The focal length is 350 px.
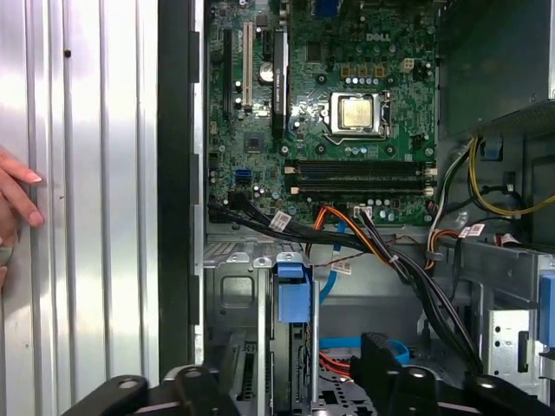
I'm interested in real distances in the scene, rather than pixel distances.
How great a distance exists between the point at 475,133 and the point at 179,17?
29.8cm

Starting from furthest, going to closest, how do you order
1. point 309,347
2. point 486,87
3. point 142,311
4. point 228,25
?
point 142,311
point 228,25
point 486,87
point 309,347

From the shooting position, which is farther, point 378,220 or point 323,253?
point 378,220

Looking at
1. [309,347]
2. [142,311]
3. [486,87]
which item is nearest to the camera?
[309,347]

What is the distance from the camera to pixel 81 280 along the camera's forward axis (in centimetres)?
38.6

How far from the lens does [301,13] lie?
0.37m

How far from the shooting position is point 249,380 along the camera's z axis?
11.89 inches

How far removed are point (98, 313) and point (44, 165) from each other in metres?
0.18

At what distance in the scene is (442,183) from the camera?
0.38m

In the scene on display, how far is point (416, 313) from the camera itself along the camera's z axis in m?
0.40

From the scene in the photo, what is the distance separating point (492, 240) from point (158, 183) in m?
0.35

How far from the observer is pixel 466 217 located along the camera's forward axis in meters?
0.38

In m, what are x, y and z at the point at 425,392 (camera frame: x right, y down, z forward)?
(0.045, 0.054, 0.102)

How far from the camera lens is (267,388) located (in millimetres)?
239

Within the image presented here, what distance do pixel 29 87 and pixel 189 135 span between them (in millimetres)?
292

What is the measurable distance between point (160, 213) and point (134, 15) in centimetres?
29.4

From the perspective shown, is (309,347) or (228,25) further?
(228,25)

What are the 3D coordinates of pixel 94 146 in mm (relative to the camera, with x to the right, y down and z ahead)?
(-203, -75, 383)

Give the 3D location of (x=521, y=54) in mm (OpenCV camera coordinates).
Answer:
(187, -121, 258)

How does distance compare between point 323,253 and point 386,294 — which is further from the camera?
point 386,294

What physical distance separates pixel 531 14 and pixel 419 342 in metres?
0.33

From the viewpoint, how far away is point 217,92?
36.5 centimetres

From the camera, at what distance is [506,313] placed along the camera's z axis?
0.23m
